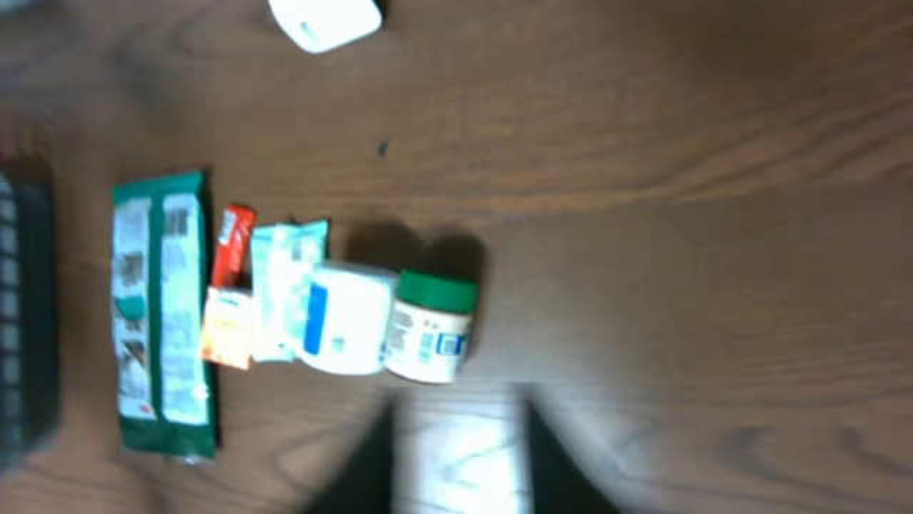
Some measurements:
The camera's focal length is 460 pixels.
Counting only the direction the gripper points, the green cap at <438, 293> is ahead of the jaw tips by 246 millimetres.
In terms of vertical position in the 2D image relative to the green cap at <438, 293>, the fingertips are further down.
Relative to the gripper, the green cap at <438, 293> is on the left.
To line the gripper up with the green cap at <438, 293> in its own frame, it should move 12 millimetres to the left and 107 millimetres down.
